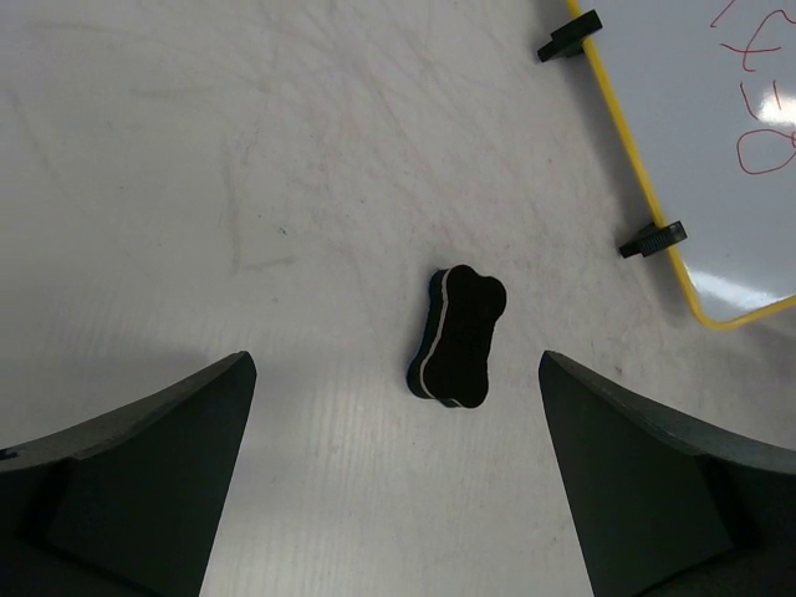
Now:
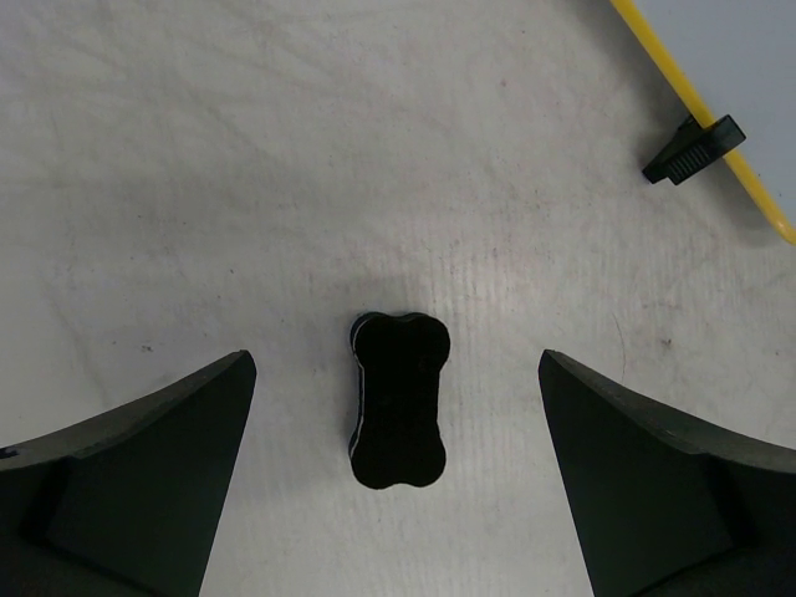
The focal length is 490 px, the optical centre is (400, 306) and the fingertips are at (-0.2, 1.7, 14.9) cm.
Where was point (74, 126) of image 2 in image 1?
[288, 58]
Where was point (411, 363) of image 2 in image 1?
[480, 307]
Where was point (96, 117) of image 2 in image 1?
[304, 61]
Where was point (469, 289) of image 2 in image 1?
[509, 281]
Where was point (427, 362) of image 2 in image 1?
[490, 311]
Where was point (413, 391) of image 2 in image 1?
[477, 328]
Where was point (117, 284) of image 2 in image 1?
[278, 174]
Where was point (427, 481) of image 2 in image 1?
[472, 404]
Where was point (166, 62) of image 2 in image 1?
[360, 52]
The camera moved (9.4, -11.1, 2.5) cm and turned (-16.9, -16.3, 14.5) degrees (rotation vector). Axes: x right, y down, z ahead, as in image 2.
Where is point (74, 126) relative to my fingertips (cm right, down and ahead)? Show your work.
Match in image 1: (288, 58)
Lens distortion: small
With the camera's turn undone = (288, 58) rotated by (16.9, 16.3, -14.5) degrees = (332, -115)
Parallax in x = 332 - 74 = 258 px
Pixels from centre = 332 - 400 = -68 px
Depth = (focal length · move right - pixels from centre · move ahead) / parallax = (490 · 9.4 - (-68) · 2.5) / 258 = (4606 - (-170)) / 258 = 4776 / 258 = 18.5 cm
Right of the camera ≈ -12.5 cm
Down from the camera ≈ -6.9 cm
From the fingertips = (right, down, depth) - fingertips = (-12.5, -6.9, 18.5) - (-0.2, 1.7, 14.9) = (-12.3, -8.6, 3.6) cm
Would closing now pinch that exact spot? no
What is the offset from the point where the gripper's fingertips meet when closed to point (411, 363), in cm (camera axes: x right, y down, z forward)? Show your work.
Match in image 1: (480, 307)
Lens distortion: small
With the camera's turn undone = (480, 307) rotated by (16.9, 16.3, -14.5) degrees = (620, 108)
Parallax in y = 108 - 363 = -255 px
Pixels from centre = 108 - 306 = -198 px
Depth = (focal length · move down - pixels from centre · move ahead) / parallax = (490 · (-11.1) - (-198) · 2.5) / (-255) = (-5439 - (-495)) / (-255) = -4944 / (-255) = 19.4 cm
Right of the camera = (x - centre x) · depth / focal length = (411 - 400) · 19.4 / 490 = 0.4 cm
Down from the camera = (y - centre y) · depth / focal length = (363 - 306) · 19.4 / 490 = 2.3 cm
From the fingertips = (right, down, depth) - fingertips = (0.4, 2.3, 19.4) - (-0.2, 1.7, 14.9) = (0.6, 0.6, 4.5) cm
Would closing now pinch that exact spot? no
